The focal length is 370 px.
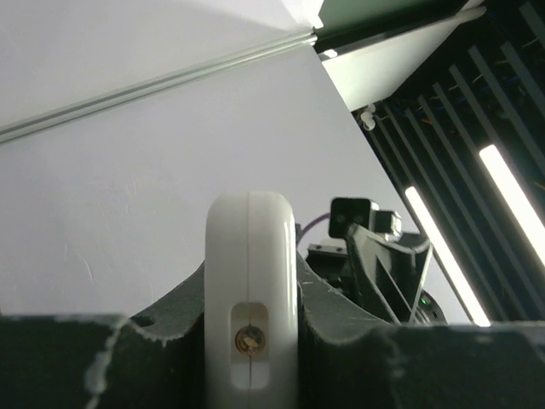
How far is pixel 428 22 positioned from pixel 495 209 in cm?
113.9

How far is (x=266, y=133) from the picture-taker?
953 mm

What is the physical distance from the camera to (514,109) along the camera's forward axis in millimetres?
1788

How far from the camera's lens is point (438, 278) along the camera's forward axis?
3.076 feet

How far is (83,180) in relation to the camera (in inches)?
32.69

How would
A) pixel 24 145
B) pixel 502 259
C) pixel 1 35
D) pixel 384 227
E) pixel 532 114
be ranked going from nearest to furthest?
pixel 384 227, pixel 1 35, pixel 24 145, pixel 532 114, pixel 502 259

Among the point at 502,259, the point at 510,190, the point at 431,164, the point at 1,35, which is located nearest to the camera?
the point at 1,35

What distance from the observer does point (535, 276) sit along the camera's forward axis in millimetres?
2078

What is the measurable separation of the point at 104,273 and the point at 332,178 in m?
0.590

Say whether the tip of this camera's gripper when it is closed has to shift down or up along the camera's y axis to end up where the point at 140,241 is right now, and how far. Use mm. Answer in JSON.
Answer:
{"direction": "down", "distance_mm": 64}

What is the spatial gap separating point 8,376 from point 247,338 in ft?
0.149

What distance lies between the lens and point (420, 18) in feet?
5.412

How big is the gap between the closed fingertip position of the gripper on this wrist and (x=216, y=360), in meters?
0.079

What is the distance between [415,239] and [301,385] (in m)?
0.239

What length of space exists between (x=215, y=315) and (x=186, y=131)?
0.890 m

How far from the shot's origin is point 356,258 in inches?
8.22

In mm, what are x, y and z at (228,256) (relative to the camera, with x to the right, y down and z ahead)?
(-9, 10, 73)

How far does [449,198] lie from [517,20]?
1.078m

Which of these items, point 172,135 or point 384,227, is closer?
point 384,227

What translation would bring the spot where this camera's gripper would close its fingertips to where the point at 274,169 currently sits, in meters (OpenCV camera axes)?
(0.012, -0.107, 0.782)

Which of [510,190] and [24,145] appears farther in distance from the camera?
[510,190]

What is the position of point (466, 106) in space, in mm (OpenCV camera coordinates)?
(1088, -549, 2090)

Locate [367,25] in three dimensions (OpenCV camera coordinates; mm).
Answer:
(402, -760, 1567)

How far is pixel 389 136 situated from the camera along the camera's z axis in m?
2.628

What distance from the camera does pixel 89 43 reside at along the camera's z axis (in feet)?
2.316

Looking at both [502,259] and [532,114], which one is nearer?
[532,114]

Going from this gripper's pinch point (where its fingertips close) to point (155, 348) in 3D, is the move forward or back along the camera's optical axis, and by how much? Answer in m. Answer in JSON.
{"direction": "back", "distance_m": 0.100}
